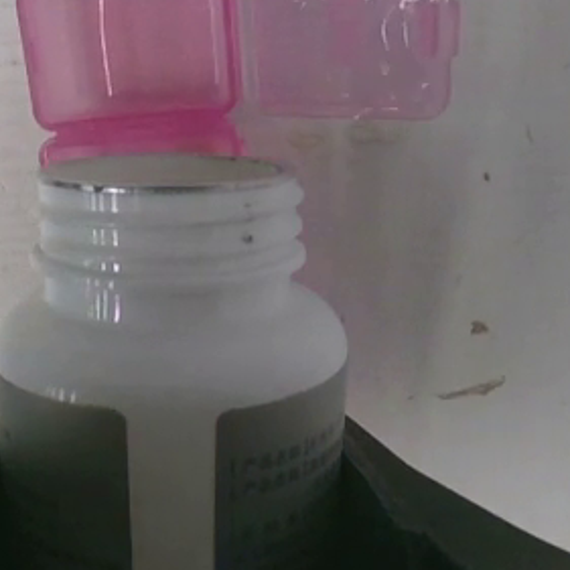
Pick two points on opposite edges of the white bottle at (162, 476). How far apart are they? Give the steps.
Real span ≈ 4.5 cm
Edges: (5, 476), (335, 476)
Span in pixels = 335 − 5 = 330 px
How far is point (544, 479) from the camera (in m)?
0.197
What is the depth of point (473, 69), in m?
0.161
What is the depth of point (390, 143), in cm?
16.7
